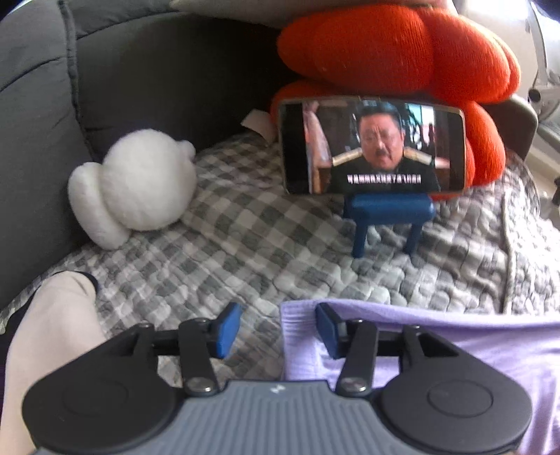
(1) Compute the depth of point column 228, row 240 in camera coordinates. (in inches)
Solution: Somewhere near 10.0 in.
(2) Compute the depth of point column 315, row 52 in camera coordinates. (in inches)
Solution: Somewhere near 9.1 in.
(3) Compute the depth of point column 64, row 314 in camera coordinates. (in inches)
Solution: Somewhere near 5.9 in.
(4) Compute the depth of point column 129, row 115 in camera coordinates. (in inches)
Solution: Somewhere near 11.8 in.
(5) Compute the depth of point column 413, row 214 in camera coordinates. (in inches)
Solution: Somewhere near 7.3 in.
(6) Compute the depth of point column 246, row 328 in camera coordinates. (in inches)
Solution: Somewhere near 7.6 in.
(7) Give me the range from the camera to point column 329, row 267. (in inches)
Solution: 8.8 in, roughly.
